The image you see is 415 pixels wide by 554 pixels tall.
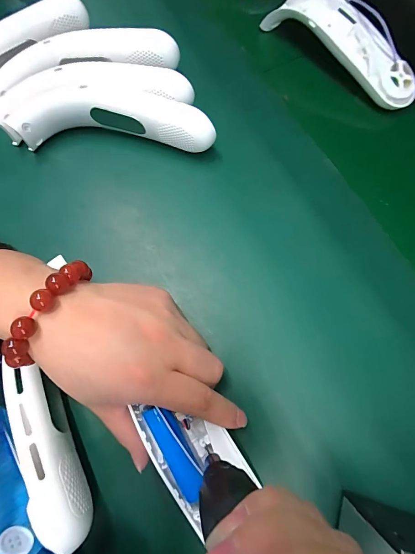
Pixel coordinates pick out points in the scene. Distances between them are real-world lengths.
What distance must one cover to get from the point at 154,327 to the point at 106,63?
0.272 m

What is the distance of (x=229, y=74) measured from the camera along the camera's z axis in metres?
0.350

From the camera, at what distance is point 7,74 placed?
1.025 ft

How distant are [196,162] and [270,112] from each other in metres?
0.110

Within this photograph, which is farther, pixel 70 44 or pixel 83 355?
pixel 70 44

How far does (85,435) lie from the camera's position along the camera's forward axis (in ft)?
0.863

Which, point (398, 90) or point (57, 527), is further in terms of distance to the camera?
point (398, 90)

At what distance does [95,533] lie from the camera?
0.791 ft

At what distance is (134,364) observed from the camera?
0.190 meters

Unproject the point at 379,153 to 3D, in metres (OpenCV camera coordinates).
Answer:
(0.213, -0.154, 0.377)

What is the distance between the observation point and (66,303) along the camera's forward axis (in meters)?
0.200

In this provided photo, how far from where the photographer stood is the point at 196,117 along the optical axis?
0.280m

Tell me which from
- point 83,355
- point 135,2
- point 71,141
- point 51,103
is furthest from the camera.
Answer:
point 135,2

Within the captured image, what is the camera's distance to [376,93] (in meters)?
0.324

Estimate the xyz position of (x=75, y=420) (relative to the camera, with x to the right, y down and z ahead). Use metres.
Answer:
(-0.110, 0.118, 0.262)

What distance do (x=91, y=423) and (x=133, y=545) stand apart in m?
0.092

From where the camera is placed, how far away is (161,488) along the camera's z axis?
0.857ft

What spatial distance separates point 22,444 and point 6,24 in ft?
1.320

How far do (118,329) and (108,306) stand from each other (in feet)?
0.062

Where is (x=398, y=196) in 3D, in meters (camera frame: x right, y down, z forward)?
(0.245, -0.103, 0.390)

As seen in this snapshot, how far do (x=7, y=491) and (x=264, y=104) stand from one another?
414mm

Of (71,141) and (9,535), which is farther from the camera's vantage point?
(71,141)

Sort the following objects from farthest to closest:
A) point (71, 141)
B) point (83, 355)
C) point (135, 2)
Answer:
1. point (135, 2)
2. point (71, 141)
3. point (83, 355)
